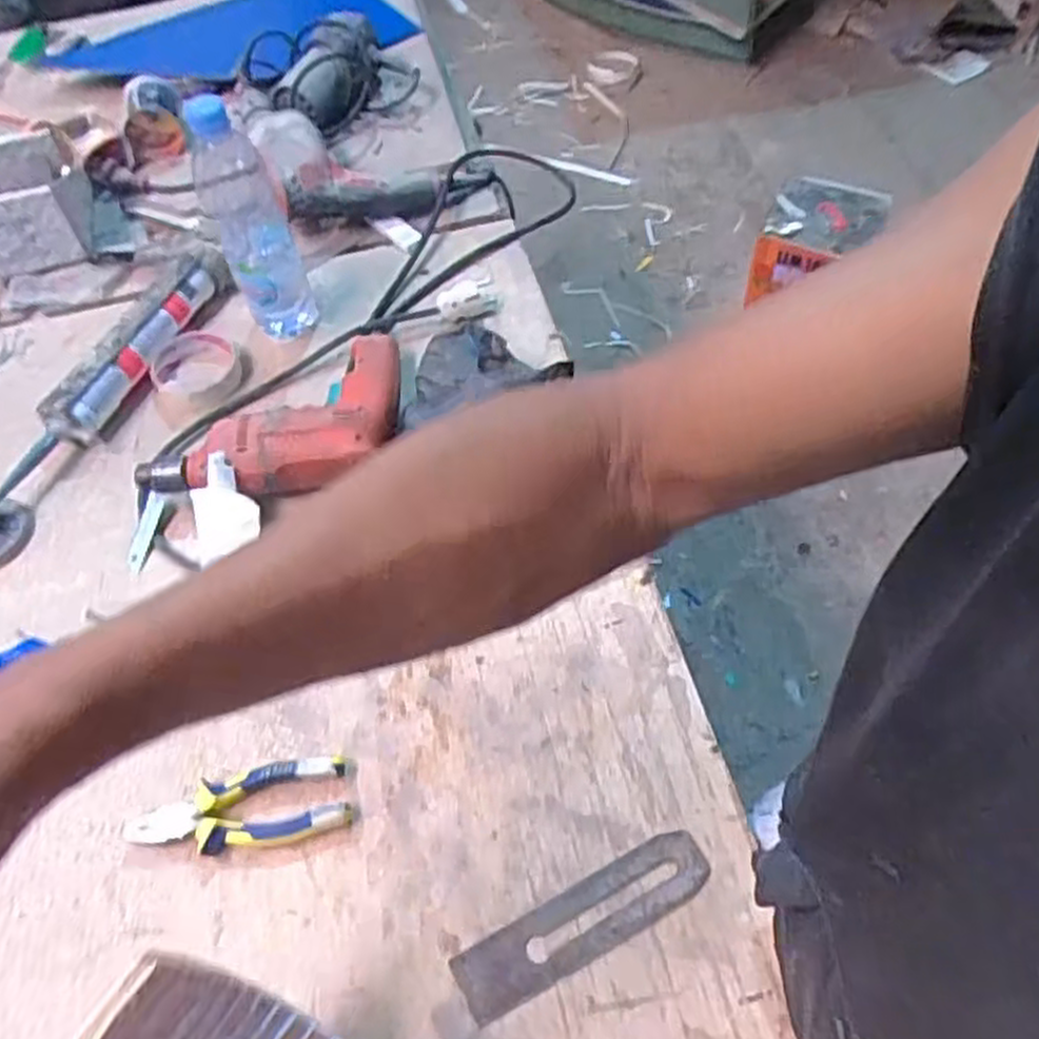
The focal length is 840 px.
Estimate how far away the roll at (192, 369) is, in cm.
83.5
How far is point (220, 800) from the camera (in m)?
0.596
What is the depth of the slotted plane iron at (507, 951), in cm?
56.5
